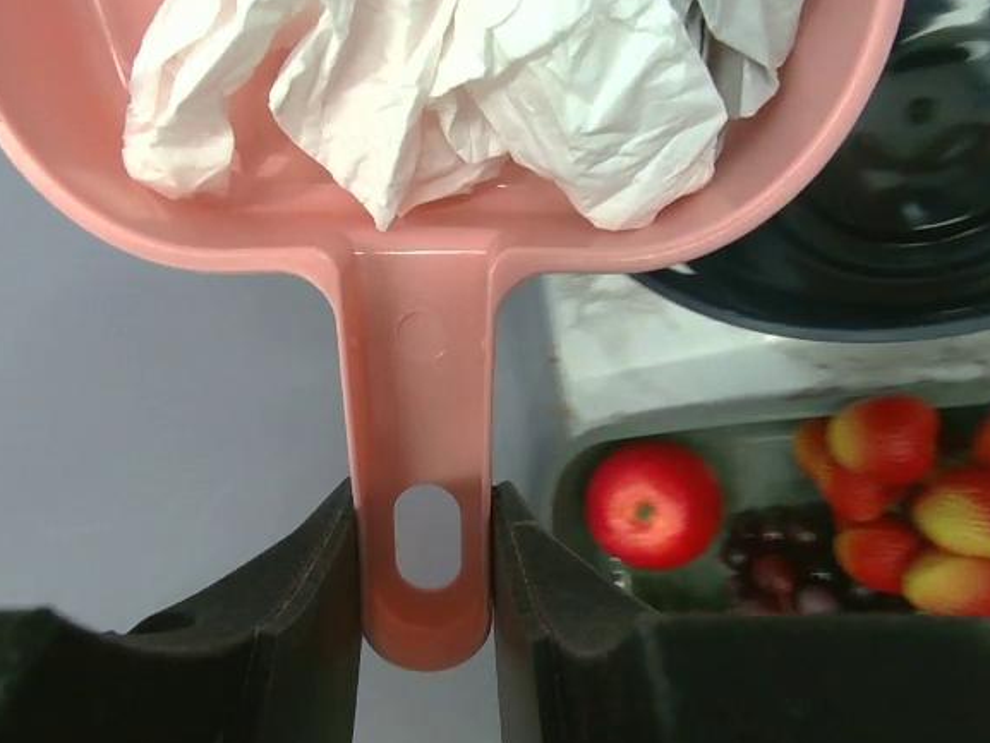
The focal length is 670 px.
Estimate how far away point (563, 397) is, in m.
0.467
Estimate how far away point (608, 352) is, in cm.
44.5
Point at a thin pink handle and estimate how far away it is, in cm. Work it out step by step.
Pixel: (416, 314)
Edge pixels: (350, 461), (489, 461)
Size in the image = 489 - 350 = 139 px
True size ≈ 2.5 cm
Depth = focal length * true size / size in the image = 670 * 2.5 / 139 = 12.1 cm
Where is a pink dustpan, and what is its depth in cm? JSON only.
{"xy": [42, 52], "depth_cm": 11.0}
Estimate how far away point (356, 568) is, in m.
0.110
